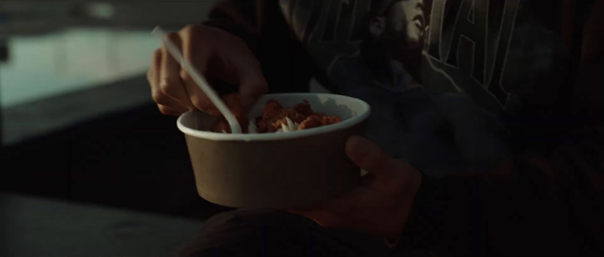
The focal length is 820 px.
### Please, the length of the bowl rim?
(A) 20.6 centimeters
(B) 14.3 centimeters
(C) 9.9 centimeters
(D) 29.8 centimeters
B

### What is the depth value of the bowl rim?
(A) 27.9 centimeters
(B) 61.3 centimeters
B

### How far do you reckon the bowl rim located at (279,136) is from the white plastic utensil located at (198,80)?
(A) 17.4 centimeters
(B) 34.2 centimeters
(C) 67.4 centimeters
(D) 8.8 centimeters
D

